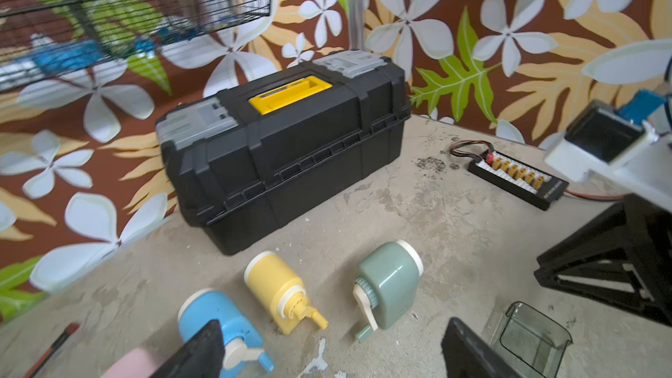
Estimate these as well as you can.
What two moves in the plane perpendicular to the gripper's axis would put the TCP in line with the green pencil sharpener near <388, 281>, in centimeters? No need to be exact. right by 5 centimeters; down by 11 centimeters
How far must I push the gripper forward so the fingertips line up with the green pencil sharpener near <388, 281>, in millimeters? 134 millimeters
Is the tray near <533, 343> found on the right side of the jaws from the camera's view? yes
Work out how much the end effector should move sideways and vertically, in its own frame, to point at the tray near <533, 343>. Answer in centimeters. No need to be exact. right by 22 centimeters; down by 18 centimeters
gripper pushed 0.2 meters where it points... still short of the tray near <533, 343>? no
